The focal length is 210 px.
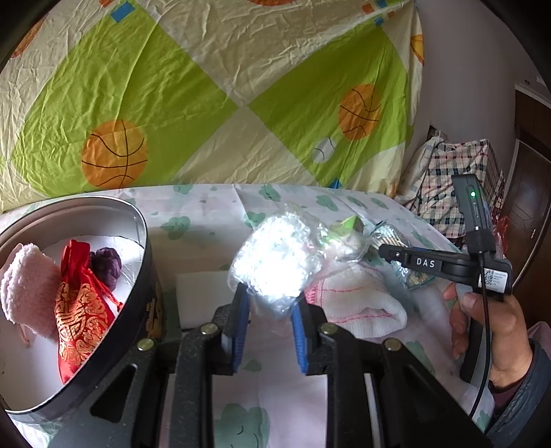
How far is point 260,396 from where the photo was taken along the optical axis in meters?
0.119

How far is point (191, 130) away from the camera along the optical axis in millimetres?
337

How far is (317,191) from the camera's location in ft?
1.591

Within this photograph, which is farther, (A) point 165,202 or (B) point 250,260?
(A) point 165,202

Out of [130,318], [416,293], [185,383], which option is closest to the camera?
[185,383]

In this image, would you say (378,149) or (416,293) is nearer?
(416,293)

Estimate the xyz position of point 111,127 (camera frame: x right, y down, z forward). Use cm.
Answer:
(-28.1, -19.2, 25.9)

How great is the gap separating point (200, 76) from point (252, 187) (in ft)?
0.835

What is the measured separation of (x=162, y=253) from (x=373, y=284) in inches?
9.47

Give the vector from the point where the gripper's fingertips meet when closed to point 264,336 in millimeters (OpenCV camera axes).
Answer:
(-4, 51, 35)

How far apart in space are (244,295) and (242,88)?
0.368 m

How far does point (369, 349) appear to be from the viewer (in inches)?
2.61

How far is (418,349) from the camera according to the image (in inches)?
6.16

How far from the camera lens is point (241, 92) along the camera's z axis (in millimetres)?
320

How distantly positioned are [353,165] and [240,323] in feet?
1.767

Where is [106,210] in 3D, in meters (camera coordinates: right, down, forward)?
(-0.202, -0.032, 0.202)

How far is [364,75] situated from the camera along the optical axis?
36.4 centimetres

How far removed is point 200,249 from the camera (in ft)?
0.817

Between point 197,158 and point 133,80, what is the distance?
0.210m

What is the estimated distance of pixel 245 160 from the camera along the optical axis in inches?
17.01

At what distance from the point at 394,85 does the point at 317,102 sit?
26.0cm

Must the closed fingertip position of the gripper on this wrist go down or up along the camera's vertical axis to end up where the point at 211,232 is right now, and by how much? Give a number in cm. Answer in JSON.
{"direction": "up", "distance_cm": 3.9}

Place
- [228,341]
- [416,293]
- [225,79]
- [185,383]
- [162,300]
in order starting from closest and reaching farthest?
[185,383]
[228,341]
[162,300]
[416,293]
[225,79]

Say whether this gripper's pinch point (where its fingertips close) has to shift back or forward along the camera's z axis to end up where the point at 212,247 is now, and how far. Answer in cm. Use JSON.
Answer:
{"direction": "forward", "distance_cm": 12.6}

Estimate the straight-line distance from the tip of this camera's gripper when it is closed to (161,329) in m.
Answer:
0.098

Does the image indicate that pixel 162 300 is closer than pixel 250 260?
No

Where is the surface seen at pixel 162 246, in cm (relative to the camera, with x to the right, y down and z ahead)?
(-13.5, 1.4, 24.2)
